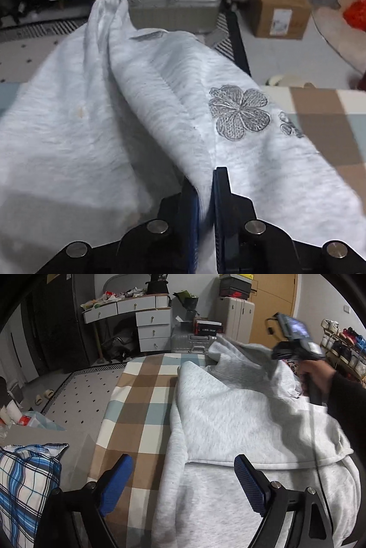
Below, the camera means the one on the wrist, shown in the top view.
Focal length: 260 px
estimated width of the embroidered flower at (239, 111) (centimetres) = 3.7
farther of the sweatshirt at (62, 151) and the cardboard box at (281, 13) = cardboard box
